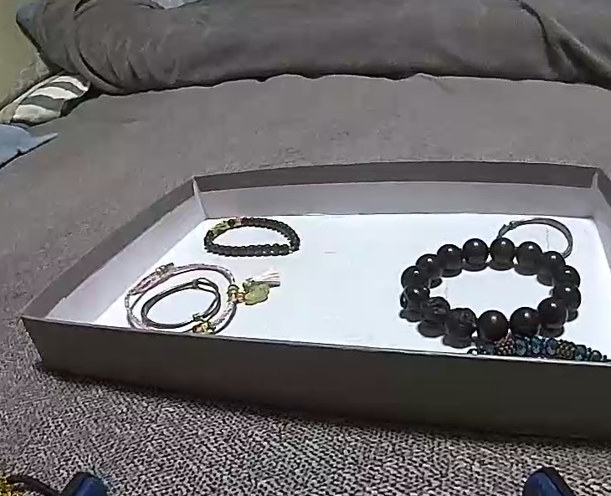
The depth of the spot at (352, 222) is 34.3 cm.
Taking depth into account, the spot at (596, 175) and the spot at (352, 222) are 16.3 cm apart.
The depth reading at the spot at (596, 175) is 28.1 cm.
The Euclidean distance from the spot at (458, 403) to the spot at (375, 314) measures 8.8 cm.
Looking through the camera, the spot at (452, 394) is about 16.1 cm away.
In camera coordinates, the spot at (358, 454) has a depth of 16.5 cm.
